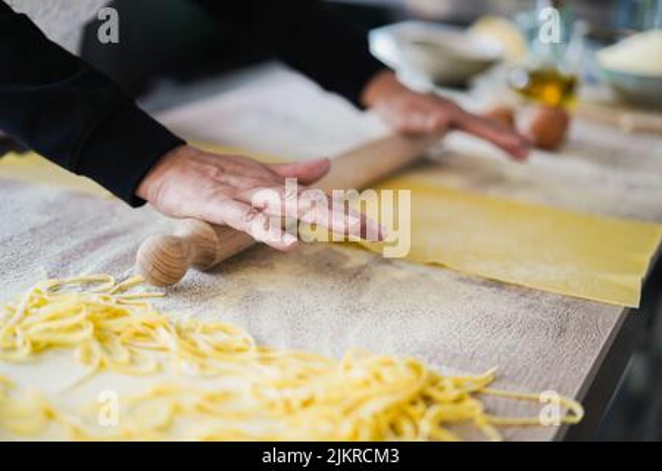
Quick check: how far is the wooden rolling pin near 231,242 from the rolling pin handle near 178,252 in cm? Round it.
about 8 centimetres
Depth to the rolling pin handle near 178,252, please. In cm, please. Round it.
about 105 centimetres
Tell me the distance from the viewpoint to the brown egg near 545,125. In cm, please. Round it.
about 158 centimetres
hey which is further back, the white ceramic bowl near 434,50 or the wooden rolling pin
the white ceramic bowl
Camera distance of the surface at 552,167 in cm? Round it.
about 153 centimetres
